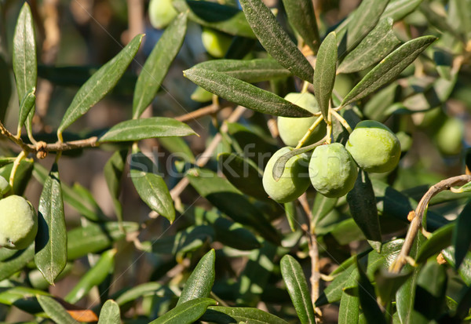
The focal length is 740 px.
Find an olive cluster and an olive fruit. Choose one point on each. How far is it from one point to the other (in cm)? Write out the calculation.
Olive cluster: at (327, 156), depth ≈ 26.6 cm
Olive fruit: at (288, 178), depth ≈ 28.1 cm
Difference in the image plane ≈ 1.5 cm
Depth difference = 28.1 - 26.6 = 1.5 cm
Distance = √(difference in the image plane² + depth difference²) = √(1.5² + 1.5²) = 2.1 cm
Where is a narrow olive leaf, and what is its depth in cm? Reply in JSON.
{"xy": [244, 93], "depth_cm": 28.6}
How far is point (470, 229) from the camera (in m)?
0.248
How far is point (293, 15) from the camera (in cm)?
33.4
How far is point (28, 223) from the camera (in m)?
0.296
